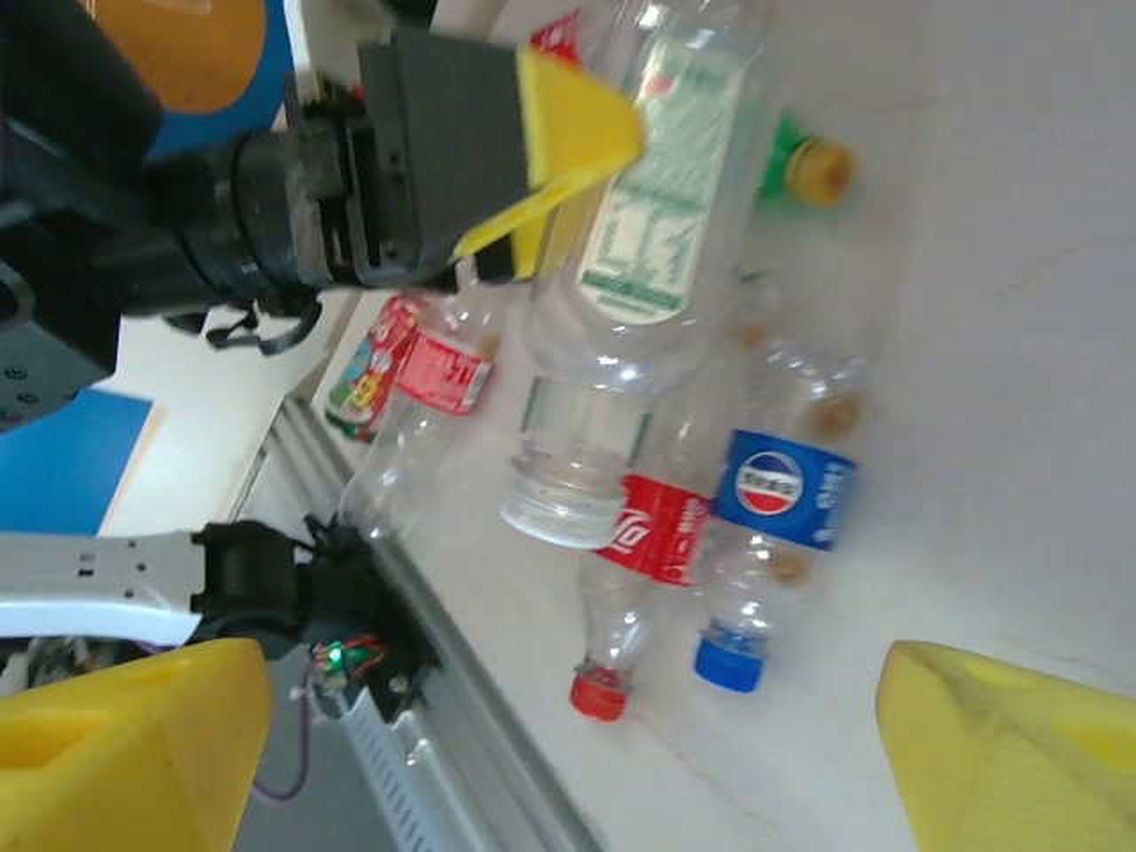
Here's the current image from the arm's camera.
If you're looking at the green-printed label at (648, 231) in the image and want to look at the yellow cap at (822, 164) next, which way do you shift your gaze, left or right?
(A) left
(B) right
B

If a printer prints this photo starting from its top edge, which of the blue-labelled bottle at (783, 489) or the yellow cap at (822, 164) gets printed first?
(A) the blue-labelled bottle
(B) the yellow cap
B

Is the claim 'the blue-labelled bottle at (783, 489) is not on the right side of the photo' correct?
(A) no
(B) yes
A

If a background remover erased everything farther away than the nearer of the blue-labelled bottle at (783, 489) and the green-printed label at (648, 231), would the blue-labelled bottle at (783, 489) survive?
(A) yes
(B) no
B

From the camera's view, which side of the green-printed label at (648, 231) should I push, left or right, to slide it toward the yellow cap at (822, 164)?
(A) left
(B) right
A

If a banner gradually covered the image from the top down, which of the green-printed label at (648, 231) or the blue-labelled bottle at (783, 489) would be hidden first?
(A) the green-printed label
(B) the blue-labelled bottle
A

